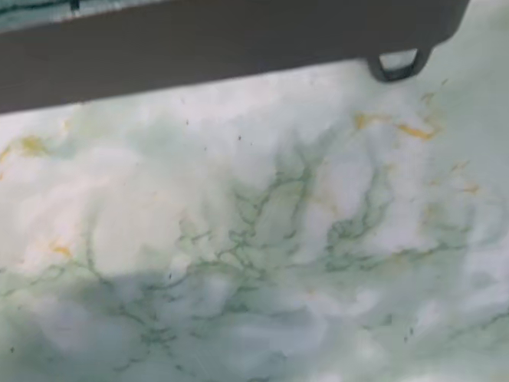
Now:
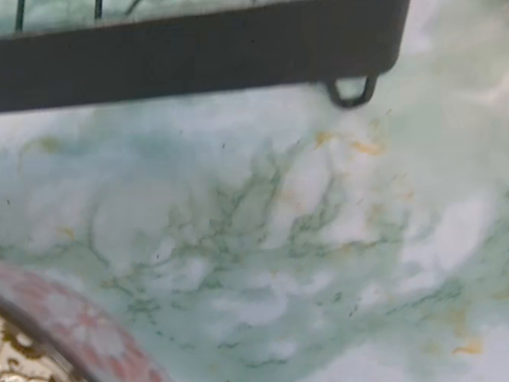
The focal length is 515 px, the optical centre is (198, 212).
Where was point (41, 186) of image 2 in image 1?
[28, 197]
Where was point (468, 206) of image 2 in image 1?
out of view
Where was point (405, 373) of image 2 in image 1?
out of view
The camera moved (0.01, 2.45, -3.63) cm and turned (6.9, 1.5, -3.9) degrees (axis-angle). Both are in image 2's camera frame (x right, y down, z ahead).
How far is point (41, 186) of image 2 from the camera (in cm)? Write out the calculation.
Same point in image 1: (28, 197)
Lens distortion: small
With the camera's turn undone = (28, 197) rotated by (-6.9, -1.5, 3.9) degrees = (12, 247)
Disparity in y = 247 - 186 = 61 px
Pixels from centre = 247 - 212 = 35 px
Depth = (focal length * move down - pixels from centre * move ahead) / disparity = (515 * 2.45 - 35 * (-3.63)) / 61 = (1261.75 - (-127.05)) / 61 = 1388.8 / 61 = 22.8 cm
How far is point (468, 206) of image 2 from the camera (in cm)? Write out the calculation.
Same point in image 1: out of view, so can't triangulate
Depth by eye ~ 19.3 cm
